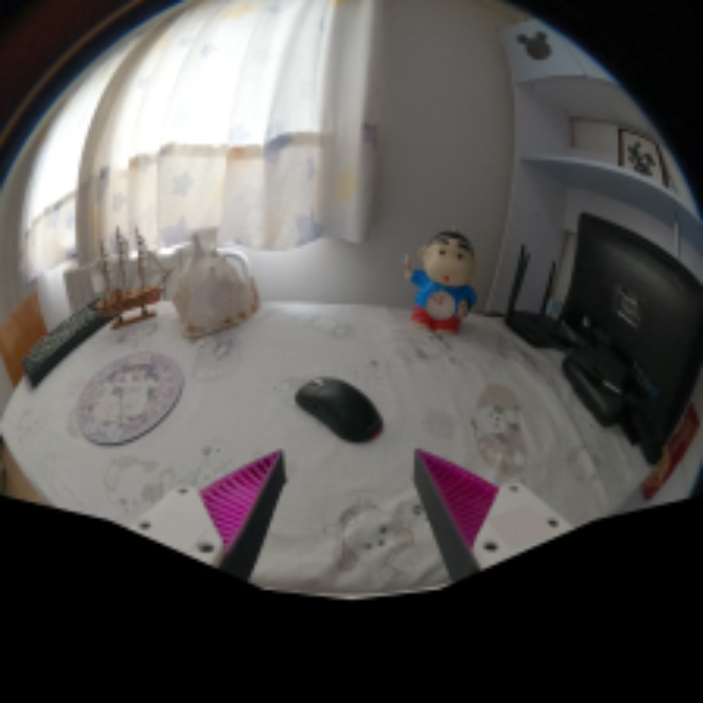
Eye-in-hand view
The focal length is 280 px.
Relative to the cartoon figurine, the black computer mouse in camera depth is closer.
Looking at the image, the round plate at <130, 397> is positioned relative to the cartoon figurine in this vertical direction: down.
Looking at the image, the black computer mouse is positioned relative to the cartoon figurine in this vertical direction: down.
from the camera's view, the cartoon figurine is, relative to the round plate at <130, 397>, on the right.
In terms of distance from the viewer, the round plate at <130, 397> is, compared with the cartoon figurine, closer.
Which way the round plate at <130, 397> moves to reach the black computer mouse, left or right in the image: right.
